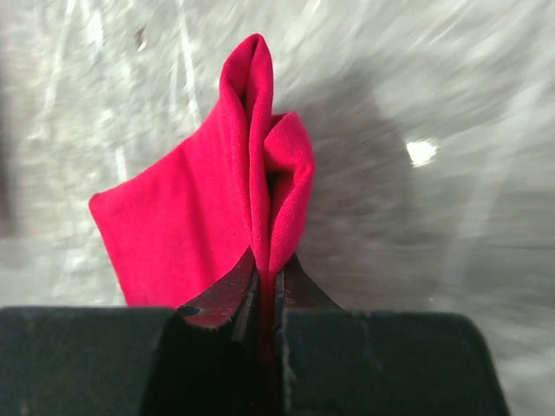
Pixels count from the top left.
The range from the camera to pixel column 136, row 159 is 10 inches.
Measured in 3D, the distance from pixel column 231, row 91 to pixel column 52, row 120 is 12 inches.
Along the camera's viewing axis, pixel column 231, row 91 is 5 inches out.
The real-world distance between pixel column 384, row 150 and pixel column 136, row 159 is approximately 8 inches.
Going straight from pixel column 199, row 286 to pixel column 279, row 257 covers 5 inches.
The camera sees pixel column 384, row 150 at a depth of 6 inches.
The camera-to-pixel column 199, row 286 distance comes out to 9 inches.
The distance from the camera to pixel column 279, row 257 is 4 inches.
